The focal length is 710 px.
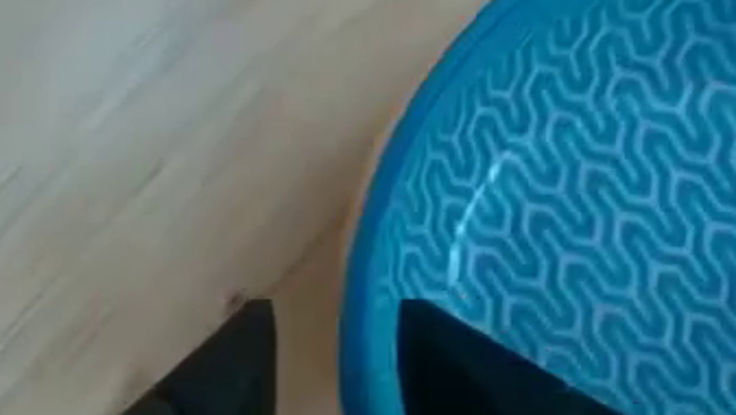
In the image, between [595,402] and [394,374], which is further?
[394,374]

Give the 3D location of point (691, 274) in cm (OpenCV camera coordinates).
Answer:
(5.8, 1.2, 13.7)

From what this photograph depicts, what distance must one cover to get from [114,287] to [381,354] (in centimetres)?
6.8

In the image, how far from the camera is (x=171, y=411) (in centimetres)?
6.7

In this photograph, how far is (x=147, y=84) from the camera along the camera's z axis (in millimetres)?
140

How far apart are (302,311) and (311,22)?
6.0 cm

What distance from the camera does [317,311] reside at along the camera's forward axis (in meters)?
0.149

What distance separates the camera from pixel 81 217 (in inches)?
5.51

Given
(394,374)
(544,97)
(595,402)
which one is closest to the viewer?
(595,402)

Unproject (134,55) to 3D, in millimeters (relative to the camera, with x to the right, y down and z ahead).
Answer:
(-48, -31, 139)

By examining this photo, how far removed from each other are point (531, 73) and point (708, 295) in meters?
0.054

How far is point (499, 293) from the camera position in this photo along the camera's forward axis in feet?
0.414

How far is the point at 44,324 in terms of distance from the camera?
14.0 centimetres

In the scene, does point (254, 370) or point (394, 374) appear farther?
point (394, 374)

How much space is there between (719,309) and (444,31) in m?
0.074

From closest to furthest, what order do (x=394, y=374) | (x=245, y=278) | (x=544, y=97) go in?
(x=394, y=374) → (x=544, y=97) → (x=245, y=278)

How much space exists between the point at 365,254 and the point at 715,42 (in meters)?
0.074

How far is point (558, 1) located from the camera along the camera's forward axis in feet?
0.388

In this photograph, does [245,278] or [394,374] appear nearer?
[394,374]

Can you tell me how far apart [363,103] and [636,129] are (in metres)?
0.051

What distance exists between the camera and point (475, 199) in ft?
0.407

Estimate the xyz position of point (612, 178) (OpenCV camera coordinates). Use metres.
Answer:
(0.043, -0.005, 0.132)

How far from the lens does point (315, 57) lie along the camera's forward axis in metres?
0.146
